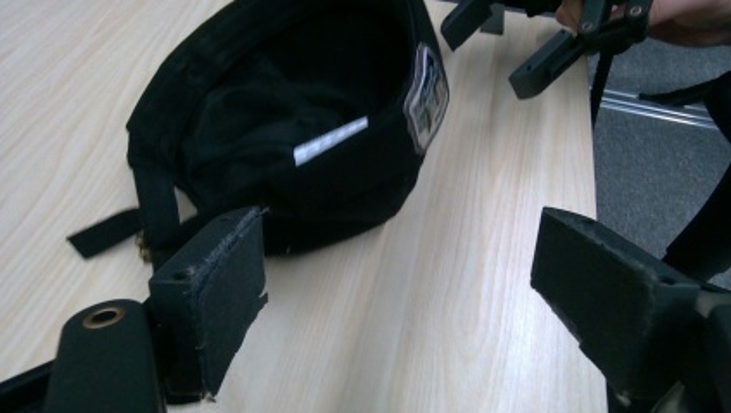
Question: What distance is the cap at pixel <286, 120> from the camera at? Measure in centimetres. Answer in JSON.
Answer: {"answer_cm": 25.5}

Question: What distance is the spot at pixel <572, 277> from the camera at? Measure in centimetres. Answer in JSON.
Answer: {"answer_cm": 8.4}

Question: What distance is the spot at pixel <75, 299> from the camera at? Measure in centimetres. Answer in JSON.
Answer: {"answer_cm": 21.0}

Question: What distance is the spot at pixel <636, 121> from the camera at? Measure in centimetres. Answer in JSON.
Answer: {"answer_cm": 115.7}

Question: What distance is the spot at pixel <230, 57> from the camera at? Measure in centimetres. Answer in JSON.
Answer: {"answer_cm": 26.5}

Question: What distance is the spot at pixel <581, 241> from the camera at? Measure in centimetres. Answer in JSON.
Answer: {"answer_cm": 8.1}

